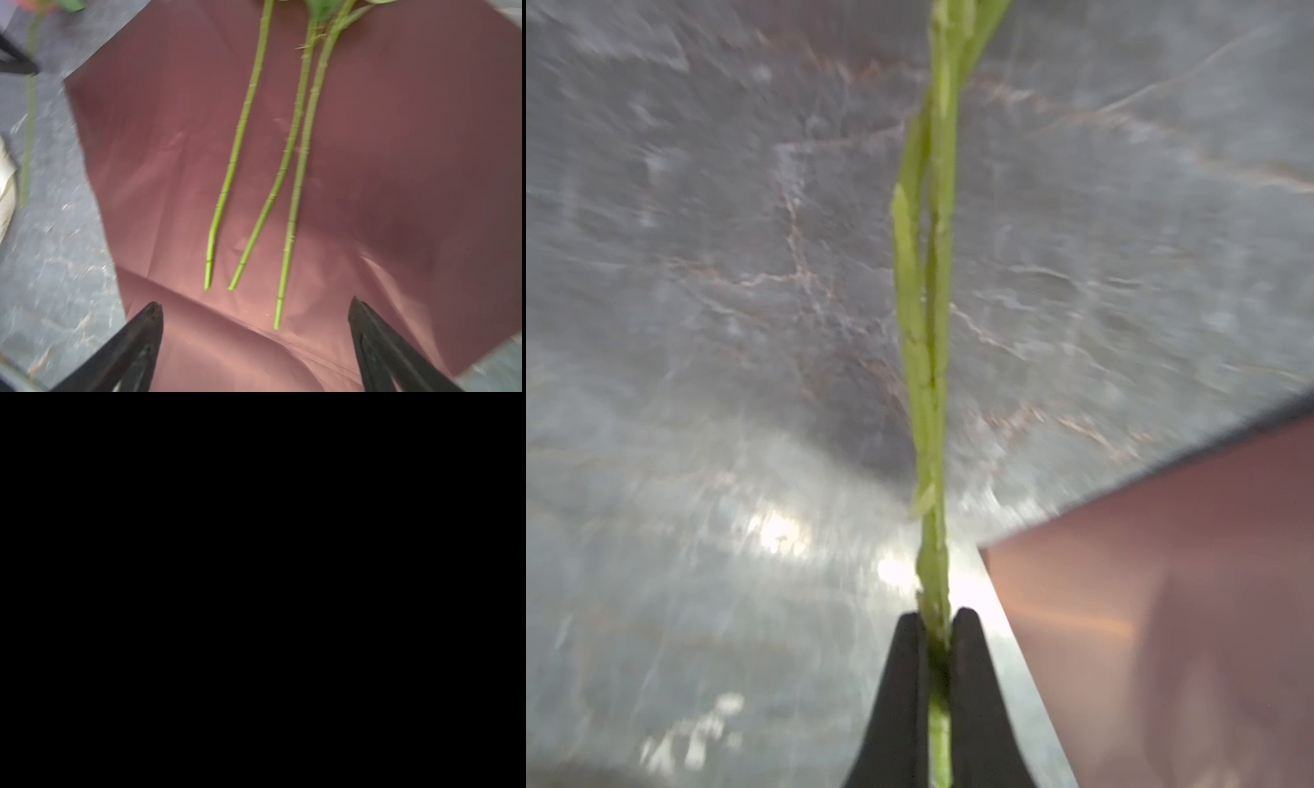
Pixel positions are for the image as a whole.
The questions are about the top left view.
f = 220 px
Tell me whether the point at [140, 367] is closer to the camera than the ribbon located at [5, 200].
Yep.
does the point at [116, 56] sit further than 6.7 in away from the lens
Yep.
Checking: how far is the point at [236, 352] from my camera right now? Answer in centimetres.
In camera coordinates, the point at [236, 352] has a depth of 23.4 cm.
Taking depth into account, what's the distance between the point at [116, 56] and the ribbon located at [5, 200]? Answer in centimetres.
The vector from the point at [116, 56] to the ribbon located at [5, 200] has a length of 26.7 cm.
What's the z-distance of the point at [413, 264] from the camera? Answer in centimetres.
Seen from the camera, the point at [413, 264] lies at a depth of 21.9 cm.
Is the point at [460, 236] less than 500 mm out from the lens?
Yep.
